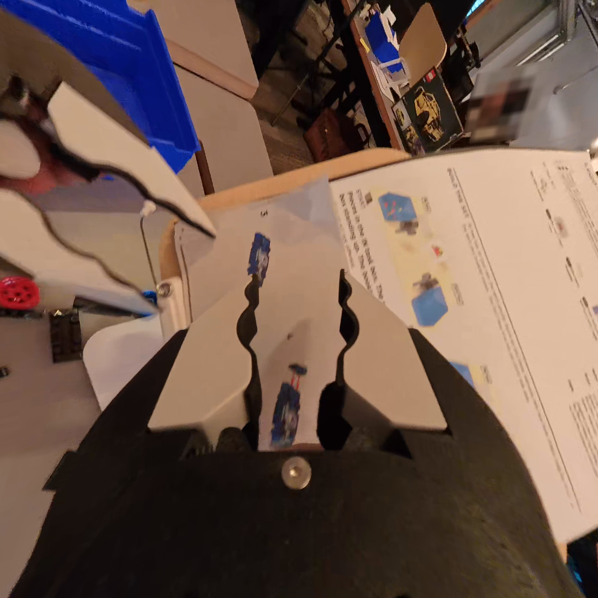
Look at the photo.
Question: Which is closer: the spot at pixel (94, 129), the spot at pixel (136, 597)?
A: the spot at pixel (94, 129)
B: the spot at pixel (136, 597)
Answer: B

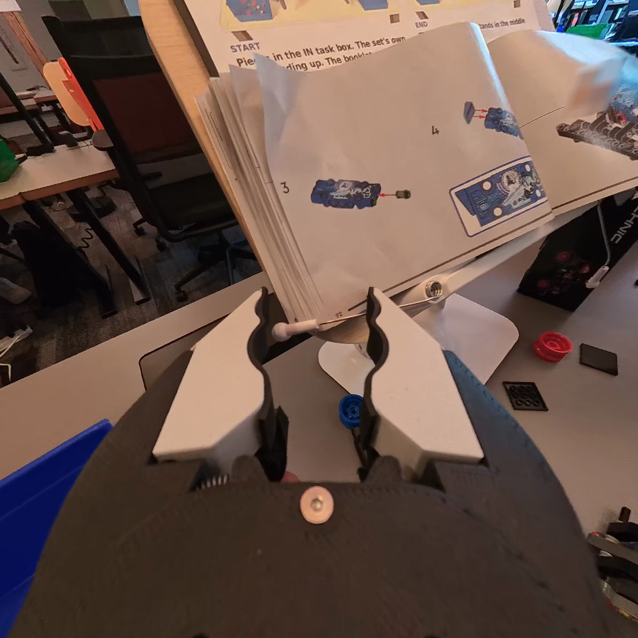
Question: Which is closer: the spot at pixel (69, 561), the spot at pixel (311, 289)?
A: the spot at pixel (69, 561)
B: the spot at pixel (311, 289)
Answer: A

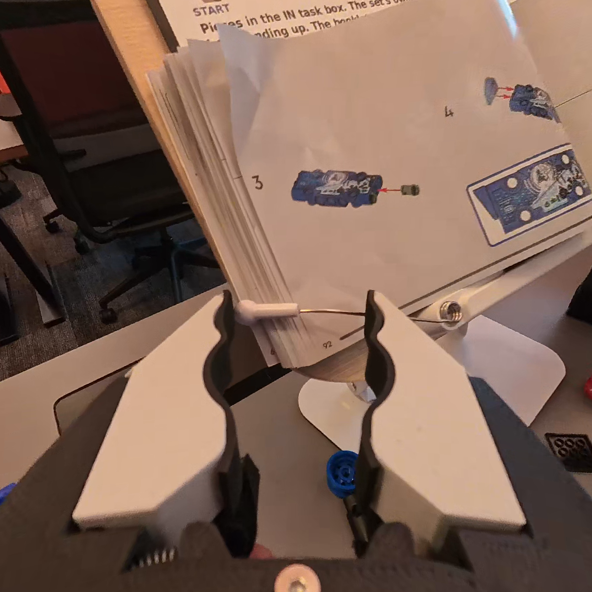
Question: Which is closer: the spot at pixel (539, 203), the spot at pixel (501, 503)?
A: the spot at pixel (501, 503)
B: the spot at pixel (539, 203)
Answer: A

